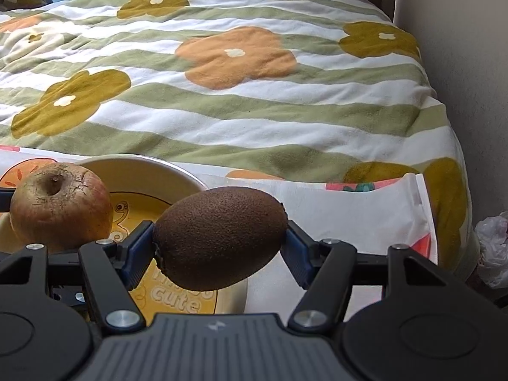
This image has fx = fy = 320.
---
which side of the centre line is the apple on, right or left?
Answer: left
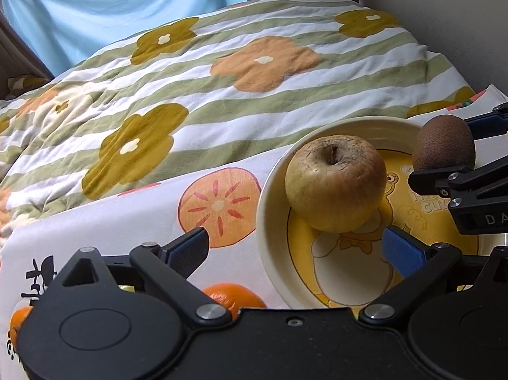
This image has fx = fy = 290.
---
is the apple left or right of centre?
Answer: right
